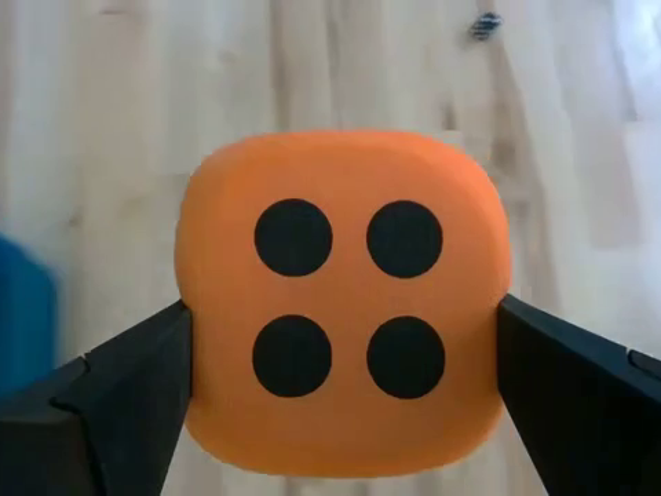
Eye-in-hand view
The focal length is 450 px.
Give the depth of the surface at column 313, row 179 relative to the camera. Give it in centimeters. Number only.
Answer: 9.9
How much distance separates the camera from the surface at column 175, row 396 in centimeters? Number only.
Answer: 8.7
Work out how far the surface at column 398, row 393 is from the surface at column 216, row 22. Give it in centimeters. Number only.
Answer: 31.1
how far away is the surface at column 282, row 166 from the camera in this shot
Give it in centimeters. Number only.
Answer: 9.8
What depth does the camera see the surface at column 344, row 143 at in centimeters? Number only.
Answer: 10.0
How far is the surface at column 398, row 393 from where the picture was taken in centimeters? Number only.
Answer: 9.5
